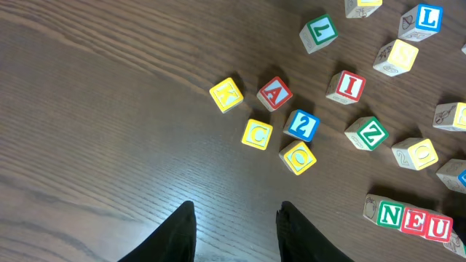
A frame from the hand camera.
### From which side should air be blown at the blue-framed block seen at <435, 29> to move it away from the photo's middle, right or left?
left

### Someone directly in front of the camera, looking back at it, wants to face the blue-framed block seen at <435, 29>. Should they turn right or left?
left

### If you number the objects in this photo along a horizontal line so that the green-faced cube seen at <317, 35> gets a smaller number than the yellow block seen at <226, 93>, do you start counting from the right or left?
right

### Which direction, left or right from the camera's perspective, does the yellow block seen at <226, 93> travel if someone pushes it directly toward the green-faced cube seen at <317, 35>?
right

### If you slide a sheet of paper down over the printed photo from its top edge, which of the blue-framed block seen at <435, 29> or the yellow block seen at <226, 93> gets hidden first?
the blue-framed block

